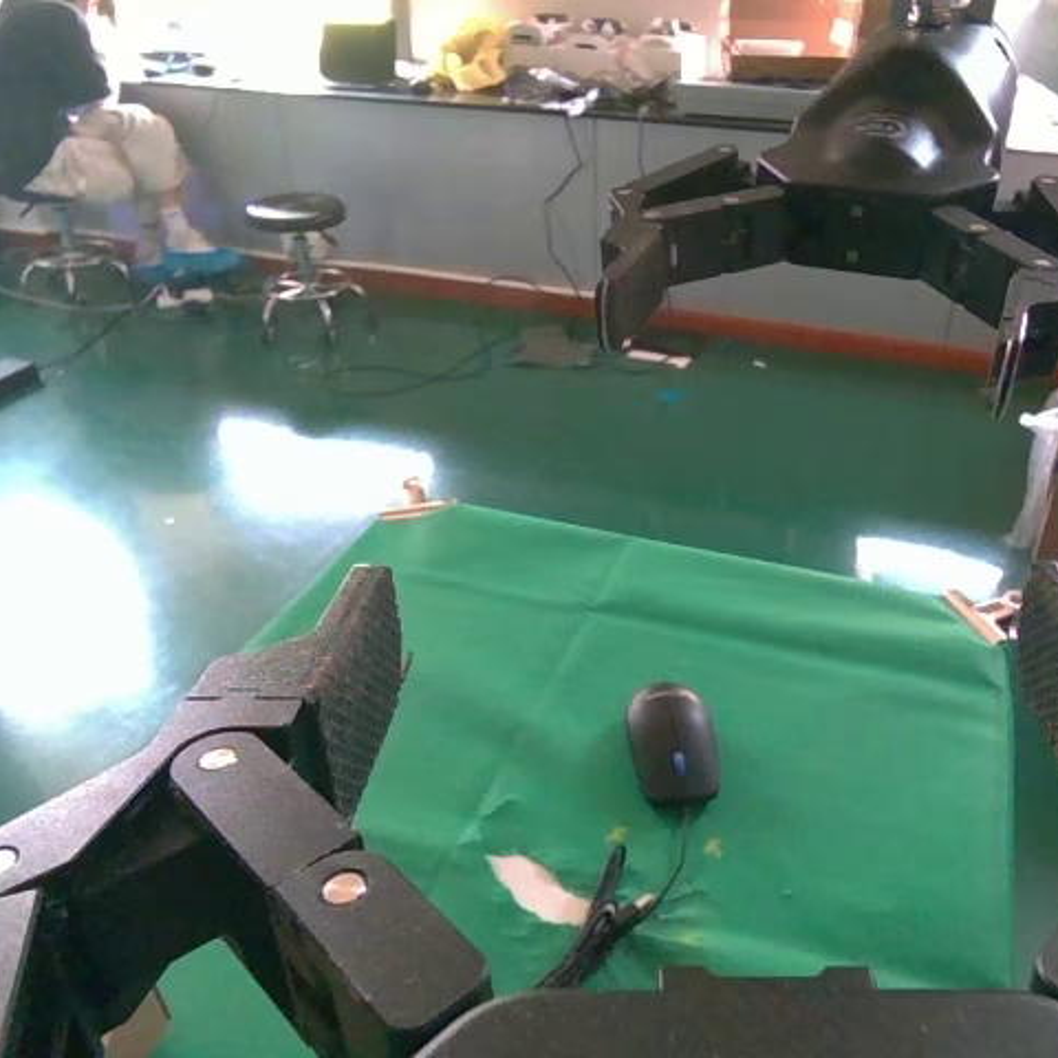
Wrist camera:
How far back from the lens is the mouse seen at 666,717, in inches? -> Estimated at 27.1 inches.
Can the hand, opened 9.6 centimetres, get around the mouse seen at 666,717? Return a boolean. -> true
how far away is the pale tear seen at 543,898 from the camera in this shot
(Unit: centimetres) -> 58.9 centimetres, roughly.
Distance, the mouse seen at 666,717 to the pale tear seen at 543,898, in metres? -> Close to 0.157 metres.
